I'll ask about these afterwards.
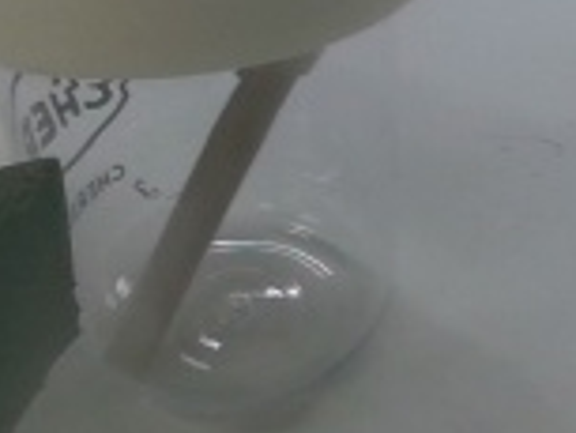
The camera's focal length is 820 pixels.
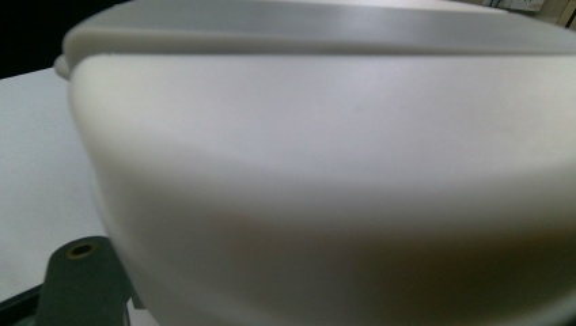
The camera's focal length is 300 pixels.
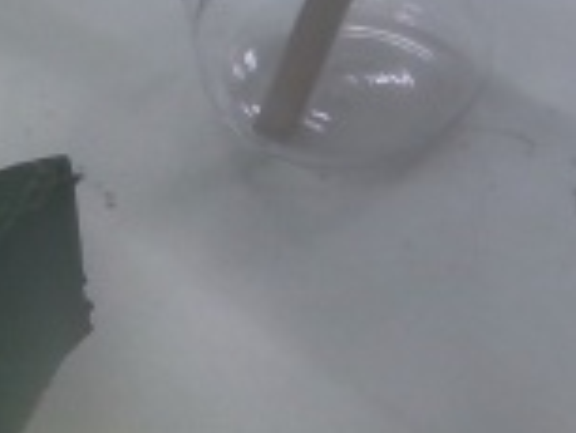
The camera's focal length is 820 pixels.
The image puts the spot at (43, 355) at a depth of 0.089 meters.
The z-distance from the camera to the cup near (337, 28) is 0.154 meters.
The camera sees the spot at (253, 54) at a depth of 0.164 meters.
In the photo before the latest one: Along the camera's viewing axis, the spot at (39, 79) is 0.325 meters out.
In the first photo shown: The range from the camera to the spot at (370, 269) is 0.201 meters.
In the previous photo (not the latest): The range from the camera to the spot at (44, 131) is 0.237 meters.
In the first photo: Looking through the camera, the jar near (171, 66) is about 0.105 meters away.
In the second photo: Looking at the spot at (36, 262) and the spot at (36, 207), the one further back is the spot at (36, 207).
